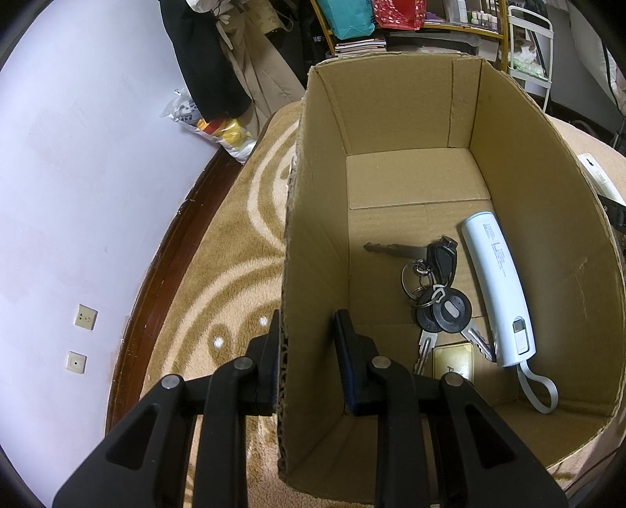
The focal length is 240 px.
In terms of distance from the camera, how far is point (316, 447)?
0.084m

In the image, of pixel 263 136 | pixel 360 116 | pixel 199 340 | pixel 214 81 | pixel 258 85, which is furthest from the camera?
pixel 258 85

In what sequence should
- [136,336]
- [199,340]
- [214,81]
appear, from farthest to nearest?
1. [136,336]
2. [214,81]
3. [199,340]

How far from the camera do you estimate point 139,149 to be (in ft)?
2.317

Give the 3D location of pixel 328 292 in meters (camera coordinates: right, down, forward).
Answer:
(0.010, 0.020, 0.124)

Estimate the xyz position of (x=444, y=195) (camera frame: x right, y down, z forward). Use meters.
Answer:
(0.117, -0.051, 0.183)

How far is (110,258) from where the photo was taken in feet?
2.347

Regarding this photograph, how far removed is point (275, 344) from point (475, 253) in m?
0.149

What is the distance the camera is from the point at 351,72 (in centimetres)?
14.4

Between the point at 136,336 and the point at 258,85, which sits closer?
the point at 258,85

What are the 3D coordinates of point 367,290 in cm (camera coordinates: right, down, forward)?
(4.2, 2.7, 17.3)

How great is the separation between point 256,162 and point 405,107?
0.801 ft

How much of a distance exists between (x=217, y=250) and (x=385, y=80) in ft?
0.839

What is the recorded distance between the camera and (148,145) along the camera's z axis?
0.737m

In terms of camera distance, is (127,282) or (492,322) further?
(127,282)

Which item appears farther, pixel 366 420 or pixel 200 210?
pixel 200 210

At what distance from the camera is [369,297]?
17.1 cm

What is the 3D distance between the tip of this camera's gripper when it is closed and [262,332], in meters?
0.099

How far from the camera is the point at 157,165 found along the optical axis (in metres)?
0.808

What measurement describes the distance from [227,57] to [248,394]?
3.118 feet

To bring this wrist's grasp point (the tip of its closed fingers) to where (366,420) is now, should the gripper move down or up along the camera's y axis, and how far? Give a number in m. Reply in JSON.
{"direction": "down", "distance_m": 0.078}

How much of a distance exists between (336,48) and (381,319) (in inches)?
37.21

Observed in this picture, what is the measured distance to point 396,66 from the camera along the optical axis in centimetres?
13.3

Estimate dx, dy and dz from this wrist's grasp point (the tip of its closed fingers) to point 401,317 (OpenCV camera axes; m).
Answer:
(0.064, 0.009, 0.027)

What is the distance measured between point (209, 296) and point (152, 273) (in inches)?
34.53

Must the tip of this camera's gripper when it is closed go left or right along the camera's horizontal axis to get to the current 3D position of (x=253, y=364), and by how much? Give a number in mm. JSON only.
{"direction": "left", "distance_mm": 19}

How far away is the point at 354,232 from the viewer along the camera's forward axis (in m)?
0.195
